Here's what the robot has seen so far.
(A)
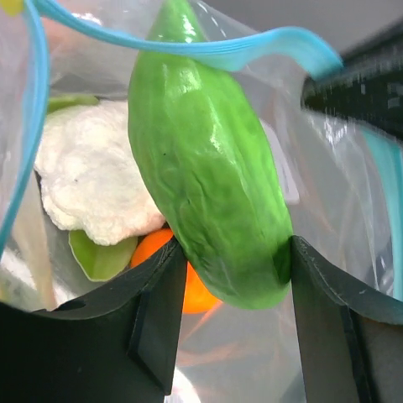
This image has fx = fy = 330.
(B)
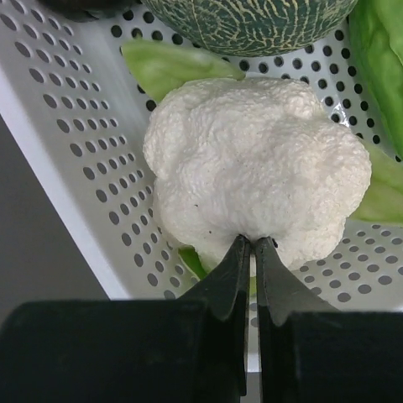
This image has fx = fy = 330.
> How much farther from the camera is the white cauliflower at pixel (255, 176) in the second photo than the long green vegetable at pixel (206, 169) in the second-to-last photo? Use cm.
3.0cm
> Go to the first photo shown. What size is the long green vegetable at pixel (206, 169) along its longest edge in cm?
Roughly 10.2cm
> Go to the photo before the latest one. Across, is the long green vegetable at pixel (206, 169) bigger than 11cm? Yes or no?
No
